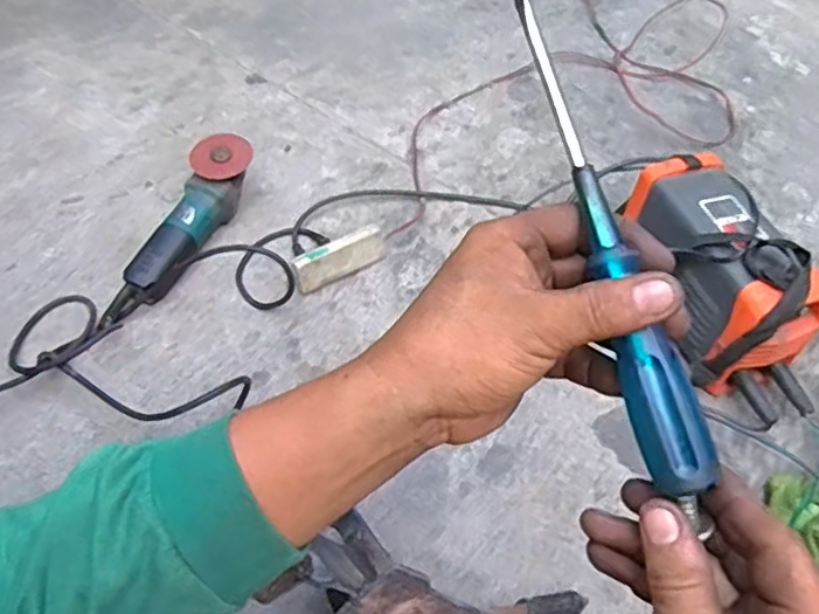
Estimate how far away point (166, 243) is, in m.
0.93
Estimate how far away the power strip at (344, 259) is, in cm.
95.9
